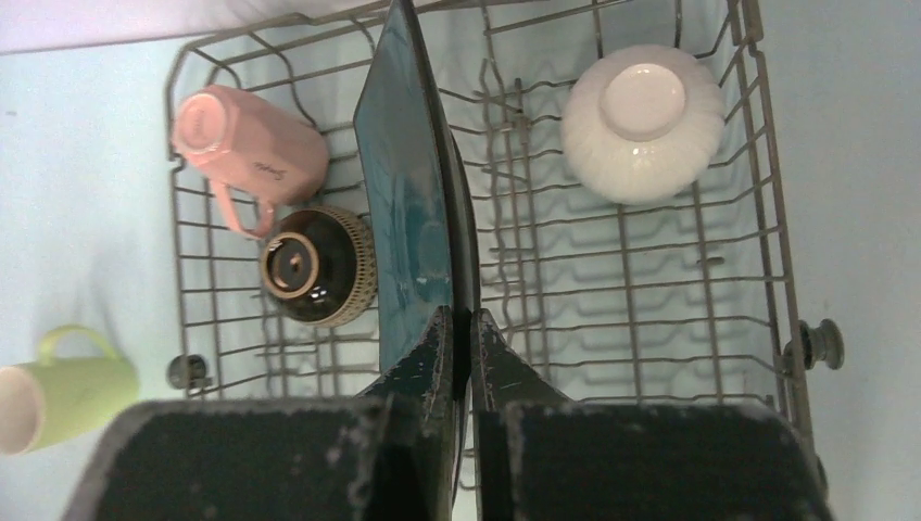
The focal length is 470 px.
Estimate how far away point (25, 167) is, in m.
0.57
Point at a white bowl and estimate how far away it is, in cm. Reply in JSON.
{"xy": [643, 119], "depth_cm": 31.0}
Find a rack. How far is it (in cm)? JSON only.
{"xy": [652, 288], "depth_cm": 37.1}
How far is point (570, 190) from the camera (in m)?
0.39
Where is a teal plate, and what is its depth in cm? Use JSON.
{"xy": [407, 195], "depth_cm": 16.9}
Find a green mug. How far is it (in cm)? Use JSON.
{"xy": [65, 385], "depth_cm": 43.3}
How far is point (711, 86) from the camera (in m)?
0.32
